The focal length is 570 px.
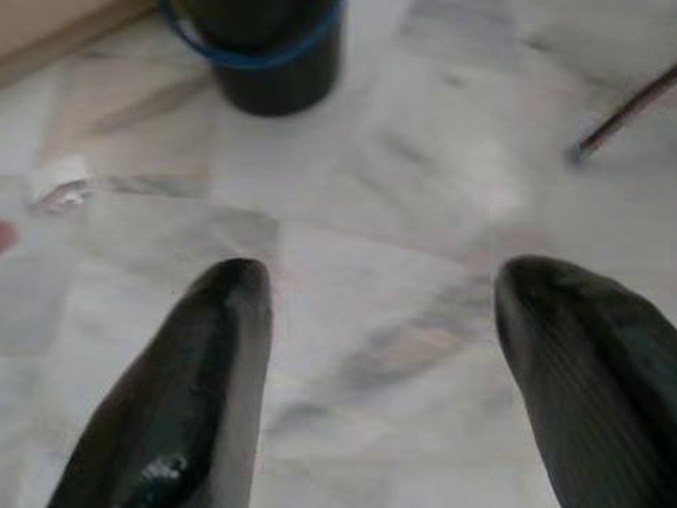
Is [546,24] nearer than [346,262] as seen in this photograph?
No

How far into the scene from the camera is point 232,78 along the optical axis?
0.88 meters

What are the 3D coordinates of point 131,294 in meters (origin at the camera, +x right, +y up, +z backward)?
(-0.315, -0.061, -0.845)

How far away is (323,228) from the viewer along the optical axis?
2.875 feet

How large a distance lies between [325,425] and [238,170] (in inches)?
16.96

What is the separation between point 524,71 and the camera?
98.2 cm

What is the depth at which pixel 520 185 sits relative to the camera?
896 mm

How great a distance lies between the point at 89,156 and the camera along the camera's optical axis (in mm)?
959

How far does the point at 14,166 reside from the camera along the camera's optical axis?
3.154 ft

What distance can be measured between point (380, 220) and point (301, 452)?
1.180 ft

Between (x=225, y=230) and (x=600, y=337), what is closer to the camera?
(x=600, y=337)

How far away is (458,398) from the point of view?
759mm

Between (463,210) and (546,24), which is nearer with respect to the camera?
(463,210)

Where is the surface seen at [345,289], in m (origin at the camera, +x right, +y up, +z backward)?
(0.007, -0.051, -0.835)

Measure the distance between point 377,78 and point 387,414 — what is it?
0.57m

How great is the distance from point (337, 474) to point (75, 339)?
0.43 meters

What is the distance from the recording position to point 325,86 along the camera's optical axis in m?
0.95

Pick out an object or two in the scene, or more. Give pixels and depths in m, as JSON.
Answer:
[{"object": "bucket", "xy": [261, 18], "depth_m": 0.790}]
